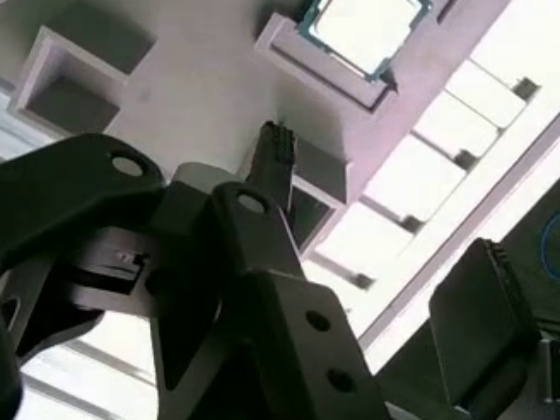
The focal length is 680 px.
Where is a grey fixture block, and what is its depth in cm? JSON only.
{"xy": [86, 57], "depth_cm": 23.5}
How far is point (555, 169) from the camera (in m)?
0.307
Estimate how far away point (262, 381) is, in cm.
8.2
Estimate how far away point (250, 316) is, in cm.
8.9
